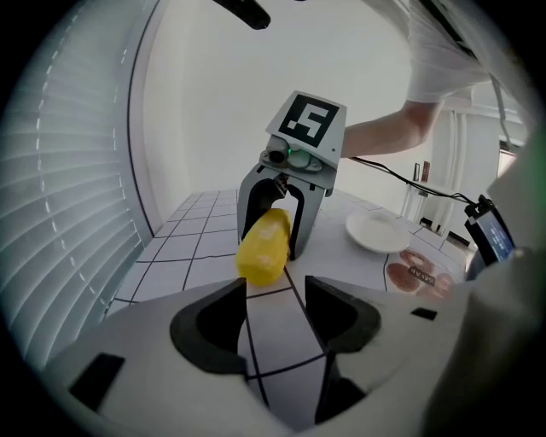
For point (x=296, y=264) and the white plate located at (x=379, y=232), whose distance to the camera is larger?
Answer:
The white plate located at (x=379, y=232)
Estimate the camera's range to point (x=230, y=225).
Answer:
240 millimetres
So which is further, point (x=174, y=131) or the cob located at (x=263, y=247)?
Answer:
Point (x=174, y=131)
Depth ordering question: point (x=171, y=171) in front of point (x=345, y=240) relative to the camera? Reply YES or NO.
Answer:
NO
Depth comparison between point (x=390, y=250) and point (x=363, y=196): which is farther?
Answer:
Point (x=363, y=196)
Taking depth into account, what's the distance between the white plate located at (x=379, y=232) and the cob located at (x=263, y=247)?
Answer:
227 millimetres
